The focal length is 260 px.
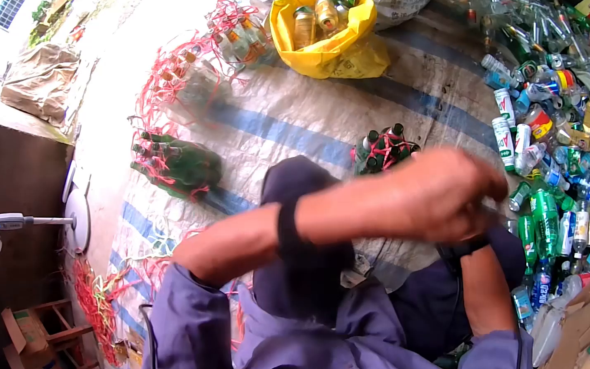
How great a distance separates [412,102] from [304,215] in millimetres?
794

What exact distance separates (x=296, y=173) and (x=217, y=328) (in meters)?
0.225

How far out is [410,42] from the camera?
33.77 inches

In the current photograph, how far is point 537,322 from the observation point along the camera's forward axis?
449mm

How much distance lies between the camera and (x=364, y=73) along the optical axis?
0.816 meters

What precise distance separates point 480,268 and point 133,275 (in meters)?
1.323

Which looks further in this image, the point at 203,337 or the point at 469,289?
the point at 469,289

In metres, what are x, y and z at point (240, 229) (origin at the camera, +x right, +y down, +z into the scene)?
(-0.051, 0.041, 0.231)

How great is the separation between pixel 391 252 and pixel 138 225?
109.7cm

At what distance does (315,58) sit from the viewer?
68.0 cm

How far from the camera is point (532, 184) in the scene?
62.1 cm

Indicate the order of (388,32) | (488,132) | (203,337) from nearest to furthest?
1. (203,337)
2. (488,132)
3. (388,32)

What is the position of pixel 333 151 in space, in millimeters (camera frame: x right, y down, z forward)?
(125, -112, 839)

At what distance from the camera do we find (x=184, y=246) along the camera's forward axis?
27.0 cm

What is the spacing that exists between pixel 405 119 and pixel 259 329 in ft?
2.550

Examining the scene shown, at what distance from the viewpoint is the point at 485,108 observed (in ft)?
2.437

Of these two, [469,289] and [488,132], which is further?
[488,132]

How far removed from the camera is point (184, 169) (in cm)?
78.3

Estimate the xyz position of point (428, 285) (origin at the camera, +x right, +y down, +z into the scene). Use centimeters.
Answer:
(24.9, 19.2, 40.7)

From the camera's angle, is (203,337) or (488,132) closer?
(203,337)

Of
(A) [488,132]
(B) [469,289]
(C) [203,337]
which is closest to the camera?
(C) [203,337]

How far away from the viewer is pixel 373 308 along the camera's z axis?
0.411 meters

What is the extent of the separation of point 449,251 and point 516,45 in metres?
1.085
